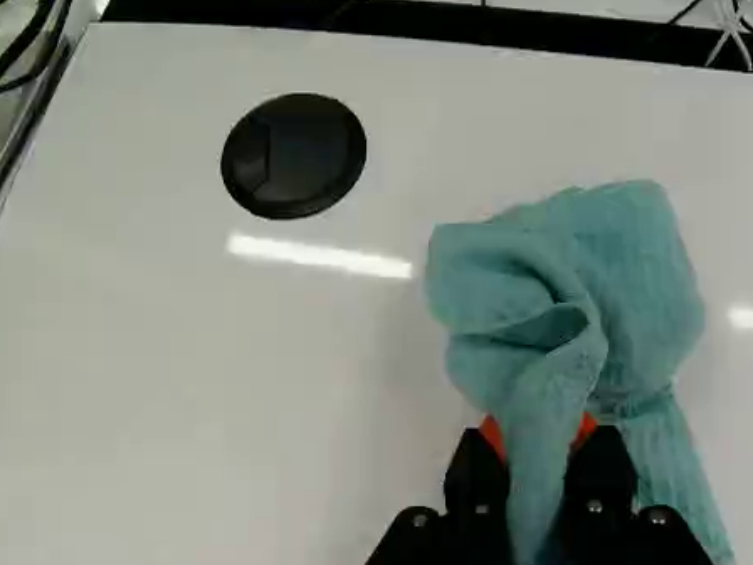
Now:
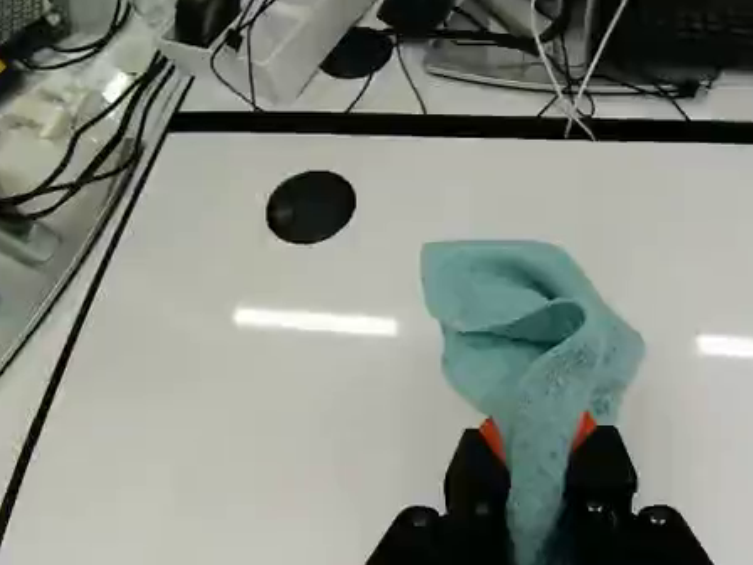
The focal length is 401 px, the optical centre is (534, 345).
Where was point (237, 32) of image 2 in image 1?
out of view
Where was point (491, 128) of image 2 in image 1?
[590, 39]
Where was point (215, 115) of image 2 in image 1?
out of view
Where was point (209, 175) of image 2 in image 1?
[142, 91]
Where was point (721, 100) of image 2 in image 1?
out of view
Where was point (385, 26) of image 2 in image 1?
out of view
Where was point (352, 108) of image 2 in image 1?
out of view
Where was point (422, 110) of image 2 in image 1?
out of view
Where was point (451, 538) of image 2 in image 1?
on the gripper
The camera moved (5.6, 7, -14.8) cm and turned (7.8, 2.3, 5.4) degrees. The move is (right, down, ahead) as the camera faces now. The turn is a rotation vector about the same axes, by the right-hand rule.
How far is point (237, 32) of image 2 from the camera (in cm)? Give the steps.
In image 1: out of view, so can't triangulate
Depth ≈ 40.1 cm
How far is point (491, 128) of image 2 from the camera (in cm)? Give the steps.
In image 1: (590, 39)
Lens distortion: small
With the camera's turn undone = (590, 39) rotated by (-7.8, -2.3, -5.4) degrees = (546, 116)
Parallax in x = 546 - 491 = 55 px
Pixels from centre = 546 - 534 = 12 px
Depth = (focal length * move right - pixels from centre * move ahead) / parallax = (401 * 5.6 - 12 * (-14.8)) / 55 = (2245.6 - (-177.6)) / 55 = 2423.2 / 55 = 44.1 cm
